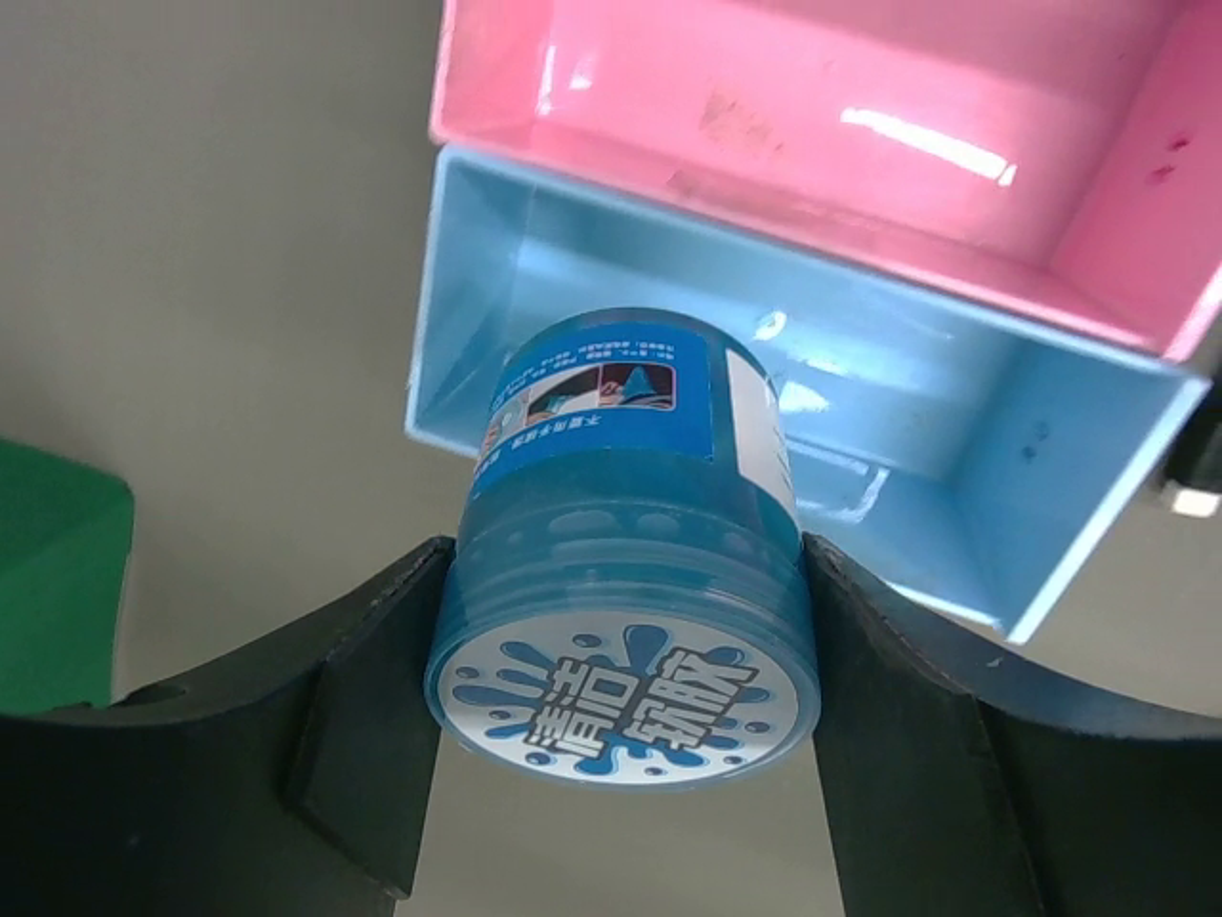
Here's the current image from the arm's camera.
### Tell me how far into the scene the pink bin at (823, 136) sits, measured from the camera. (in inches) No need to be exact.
8 inches.

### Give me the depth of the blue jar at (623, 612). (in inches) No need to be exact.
4 inches.

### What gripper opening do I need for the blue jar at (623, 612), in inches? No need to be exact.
2 inches.

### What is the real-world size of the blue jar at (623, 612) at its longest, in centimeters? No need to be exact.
9 centimeters.

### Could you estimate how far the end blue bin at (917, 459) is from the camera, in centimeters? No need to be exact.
24 centimeters.

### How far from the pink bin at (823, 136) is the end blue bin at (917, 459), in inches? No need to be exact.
4 inches.

